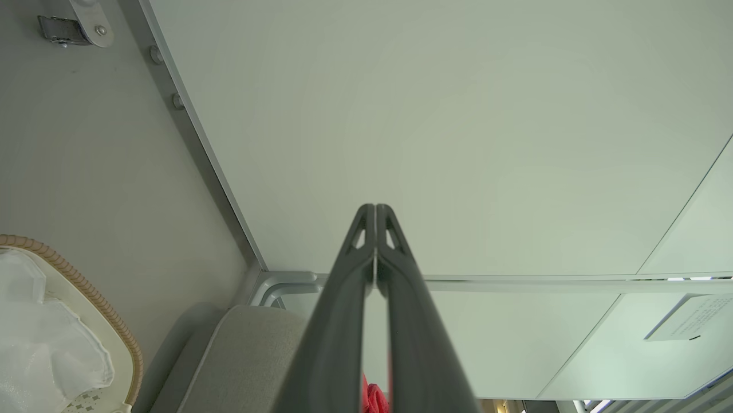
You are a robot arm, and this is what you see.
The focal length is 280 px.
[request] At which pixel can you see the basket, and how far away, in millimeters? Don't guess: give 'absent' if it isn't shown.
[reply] (x=86, y=287), 312 millimetres
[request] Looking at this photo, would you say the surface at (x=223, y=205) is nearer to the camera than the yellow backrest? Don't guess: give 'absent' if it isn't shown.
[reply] absent
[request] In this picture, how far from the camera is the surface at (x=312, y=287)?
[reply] around 908 millimetres
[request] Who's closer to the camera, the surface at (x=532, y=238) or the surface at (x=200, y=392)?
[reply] the surface at (x=200, y=392)
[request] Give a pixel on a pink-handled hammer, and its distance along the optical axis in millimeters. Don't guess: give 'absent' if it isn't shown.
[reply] absent
